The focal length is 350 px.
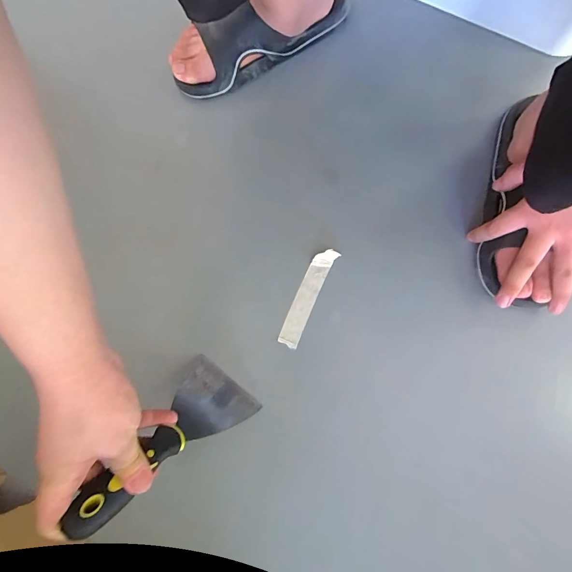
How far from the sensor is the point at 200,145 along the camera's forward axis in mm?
526

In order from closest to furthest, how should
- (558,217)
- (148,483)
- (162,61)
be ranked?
(148,483) < (558,217) < (162,61)

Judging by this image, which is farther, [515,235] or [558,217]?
[515,235]

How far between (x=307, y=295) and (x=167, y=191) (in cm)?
25.5

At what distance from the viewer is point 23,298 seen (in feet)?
0.705

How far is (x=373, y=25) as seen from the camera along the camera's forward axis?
1.858 ft

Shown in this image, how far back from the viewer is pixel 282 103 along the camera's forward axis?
22.02 inches

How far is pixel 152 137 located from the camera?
79.3cm

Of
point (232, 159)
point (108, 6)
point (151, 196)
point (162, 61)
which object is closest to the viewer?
point (151, 196)

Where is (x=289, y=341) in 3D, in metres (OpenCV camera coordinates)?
(0.004, 0.068, 0.429)

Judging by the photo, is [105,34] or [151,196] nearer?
[151,196]

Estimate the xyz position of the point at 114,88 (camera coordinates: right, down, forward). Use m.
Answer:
(-0.341, -0.393, 0.696)

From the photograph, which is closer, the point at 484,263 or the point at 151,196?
the point at 484,263

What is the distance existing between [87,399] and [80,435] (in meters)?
0.025

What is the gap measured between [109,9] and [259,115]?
38.2cm

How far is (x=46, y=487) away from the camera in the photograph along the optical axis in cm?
25.0

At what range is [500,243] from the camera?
0.406 meters

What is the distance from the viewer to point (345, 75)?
0.574 m

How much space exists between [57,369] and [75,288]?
56 mm

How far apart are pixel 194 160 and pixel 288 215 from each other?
16.9cm

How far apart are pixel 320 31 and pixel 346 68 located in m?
0.075

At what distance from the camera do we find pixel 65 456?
0.814 feet

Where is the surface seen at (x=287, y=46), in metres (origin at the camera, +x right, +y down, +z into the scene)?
(0.002, -0.349, 0.510)
